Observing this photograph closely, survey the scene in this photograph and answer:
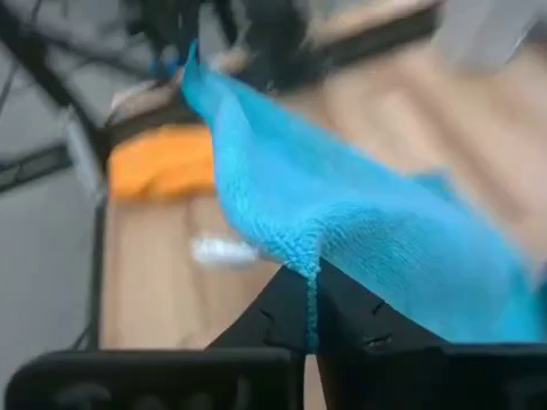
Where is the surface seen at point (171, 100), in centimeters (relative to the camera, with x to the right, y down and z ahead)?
(-18.9, -19.2, 68.0)

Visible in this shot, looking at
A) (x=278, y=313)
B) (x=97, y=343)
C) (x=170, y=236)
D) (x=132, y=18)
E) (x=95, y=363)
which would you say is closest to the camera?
(x=95, y=363)

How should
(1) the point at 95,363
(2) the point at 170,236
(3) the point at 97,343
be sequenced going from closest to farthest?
(1) the point at 95,363, (3) the point at 97,343, (2) the point at 170,236

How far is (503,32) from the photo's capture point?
526 mm

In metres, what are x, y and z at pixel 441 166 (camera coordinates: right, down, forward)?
(0.219, -0.050, 0.484)

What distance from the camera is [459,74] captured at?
577mm

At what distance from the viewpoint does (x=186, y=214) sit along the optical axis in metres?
0.54

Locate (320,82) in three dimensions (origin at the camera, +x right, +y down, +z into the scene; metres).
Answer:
(0.081, -0.212, 0.641)

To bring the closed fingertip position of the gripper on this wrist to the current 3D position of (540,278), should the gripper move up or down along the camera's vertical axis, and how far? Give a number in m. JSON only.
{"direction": "down", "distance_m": 0.055}

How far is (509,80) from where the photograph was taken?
21.46 inches

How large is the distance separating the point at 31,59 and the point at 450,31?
0.61 m

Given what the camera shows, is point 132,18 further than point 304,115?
No

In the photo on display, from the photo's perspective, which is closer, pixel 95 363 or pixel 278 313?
pixel 95 363

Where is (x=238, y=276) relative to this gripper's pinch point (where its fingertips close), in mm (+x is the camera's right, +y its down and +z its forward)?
(-52, 69, 350)

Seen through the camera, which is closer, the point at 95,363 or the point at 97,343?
the point at 95,363

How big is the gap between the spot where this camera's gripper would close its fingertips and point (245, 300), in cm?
34.4

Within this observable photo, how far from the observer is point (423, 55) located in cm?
62.2

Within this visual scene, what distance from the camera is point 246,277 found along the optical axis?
455 millimetres

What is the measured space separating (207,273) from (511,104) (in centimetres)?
47.7

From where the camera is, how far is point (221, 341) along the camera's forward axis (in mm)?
60

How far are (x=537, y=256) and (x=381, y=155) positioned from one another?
0.22 m

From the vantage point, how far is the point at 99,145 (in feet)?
2.04

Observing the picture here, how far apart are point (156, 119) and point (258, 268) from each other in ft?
1.18

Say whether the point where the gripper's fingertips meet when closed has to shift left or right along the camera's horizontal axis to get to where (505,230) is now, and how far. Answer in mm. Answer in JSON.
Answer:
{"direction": "right", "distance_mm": 250}

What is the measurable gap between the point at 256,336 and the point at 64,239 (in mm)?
596

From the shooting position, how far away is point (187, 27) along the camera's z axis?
291 mm

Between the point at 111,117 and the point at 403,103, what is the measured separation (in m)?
0.51
